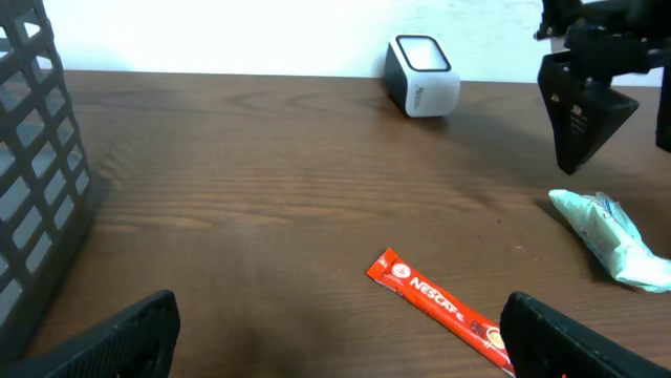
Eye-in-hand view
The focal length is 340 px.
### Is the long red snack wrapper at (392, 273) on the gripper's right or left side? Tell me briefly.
I'm going with right.

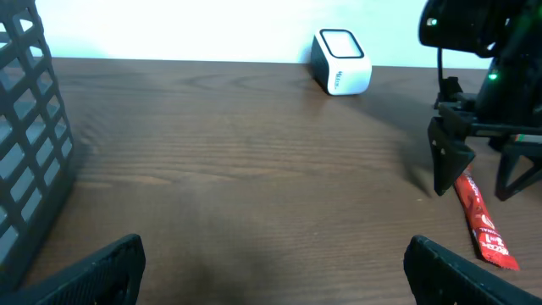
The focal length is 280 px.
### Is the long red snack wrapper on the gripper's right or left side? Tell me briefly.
I'm going with right.

